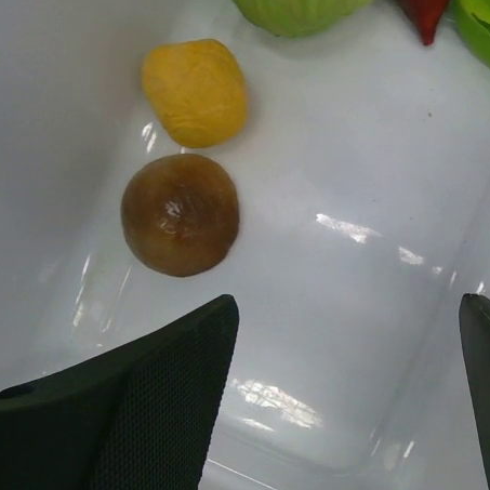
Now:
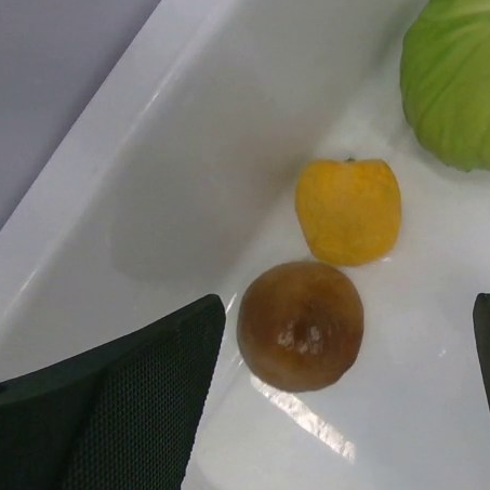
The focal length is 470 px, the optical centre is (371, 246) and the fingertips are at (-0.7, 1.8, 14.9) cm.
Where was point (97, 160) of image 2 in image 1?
out of view
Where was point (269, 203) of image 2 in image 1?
[128, 105]
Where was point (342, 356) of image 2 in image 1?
[225, 233]
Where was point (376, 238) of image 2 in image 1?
[220, 106]
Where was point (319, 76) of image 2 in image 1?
out of view
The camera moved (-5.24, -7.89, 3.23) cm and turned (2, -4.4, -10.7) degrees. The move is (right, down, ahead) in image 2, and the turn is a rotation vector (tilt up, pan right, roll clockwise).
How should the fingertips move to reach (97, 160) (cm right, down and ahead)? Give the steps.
Same point in image 1: out of view, so can't triangulate
Depth by eye ≈ 15.2 cm
Right of the camera = (x - centre x) · depth / focal length = (97 - 371) · 15.2 / 470 = -8.9 cm
Down from the camera = (y - centre y) · depth / focal length = (160 - 246) · 15.2 / 470 = -2.8 cm
Offset = (right, down, depth) - fingertips = (-8.9, -2.8, 15.2) - (-0.7, 1.8, 14.9) = (-8.2, -4.6, 0.3) cm
Between the fingers? no
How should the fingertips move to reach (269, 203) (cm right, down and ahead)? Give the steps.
Same point in image 1: (128, 105)
Lens distortion: small
With the camera's turn undone = (128, 105) rotated by (-2, 4.4, 10.7) degrees = (201, 90)
Disparity in y = 90 - 203 = -113 px
Pixels from centre = 90 - 246 = -156 px
Depth = (focal length · move down - pixels from centre · move ahead) / disparity = (470 · (-7.89) - (-156) · 3.23) / (-113) = (-3708.3 - (-503.88)) / (-113) = -3204.42 / (-113) = 28.4 cm
Right of the camera = (x - centre x) · depth / focal length = (269 - 371) · 28.4 / 470 = -6.2 cm
Down from the camera = (y - centre y) · depth / focal length = (203 - 246) · 28.4 / 470 = -2.6 cm
Offset = (right, down, depth) - fingertips = (-6.2, -2.6, 28.4) - (-0.7, 1.8, 14.9) = (-5.5, -4.4, 13.5) cm
Between the fingers? no
